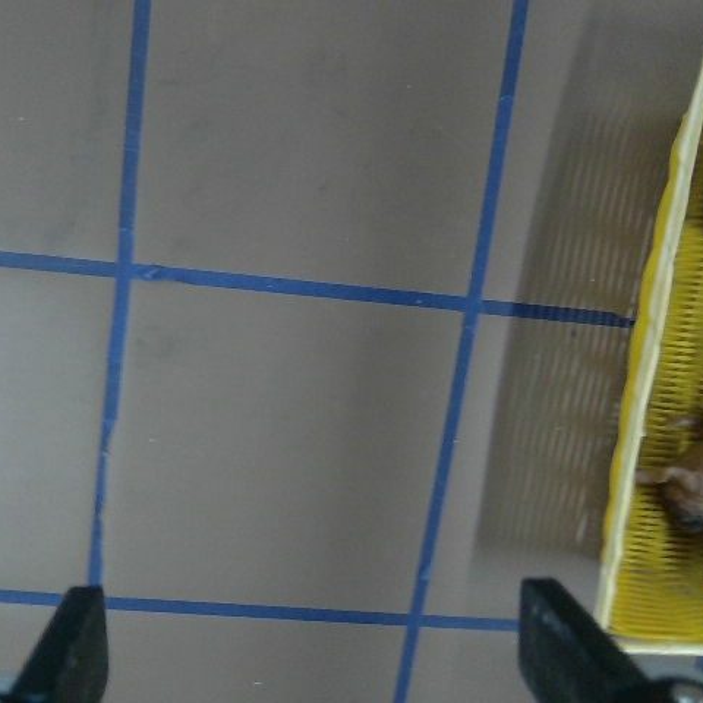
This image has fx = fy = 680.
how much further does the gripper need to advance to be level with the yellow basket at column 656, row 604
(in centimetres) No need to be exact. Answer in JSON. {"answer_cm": 31}
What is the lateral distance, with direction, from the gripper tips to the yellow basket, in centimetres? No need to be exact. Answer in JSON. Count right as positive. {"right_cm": 27}
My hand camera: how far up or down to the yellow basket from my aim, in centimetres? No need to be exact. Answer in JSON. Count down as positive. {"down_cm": 16}
